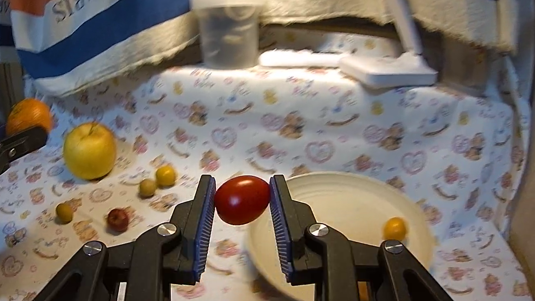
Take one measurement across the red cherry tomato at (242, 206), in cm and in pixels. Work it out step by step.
Physical size: about 2.3 cm
Edges: (242, 175), (242, 224)
Size in the image = 224 - 175 = 49 px
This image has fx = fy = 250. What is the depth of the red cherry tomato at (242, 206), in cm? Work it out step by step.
Distance from the camera = focal length * physical size / size in the image = 250 * 2.3 / 49 = 11.7 cm
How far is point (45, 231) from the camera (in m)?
0.207
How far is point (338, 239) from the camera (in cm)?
7.0
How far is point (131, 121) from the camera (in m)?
0.398
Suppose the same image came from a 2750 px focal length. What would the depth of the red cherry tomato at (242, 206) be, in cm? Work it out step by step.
Distance from the camera = focal length * physical size / size in the image = 2750 * 2.3 / 49 = 129.1 cm
